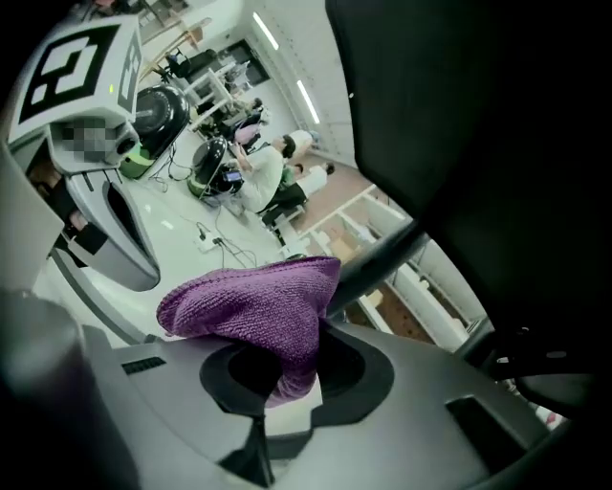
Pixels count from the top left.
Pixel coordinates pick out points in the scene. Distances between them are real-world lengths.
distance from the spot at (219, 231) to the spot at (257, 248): 0.6 m
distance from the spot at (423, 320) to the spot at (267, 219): 2.6 m
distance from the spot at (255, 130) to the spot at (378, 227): 2.6 m
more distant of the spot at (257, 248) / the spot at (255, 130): the spot at (255, 130)
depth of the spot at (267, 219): 2.4 m
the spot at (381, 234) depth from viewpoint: 2.0 m
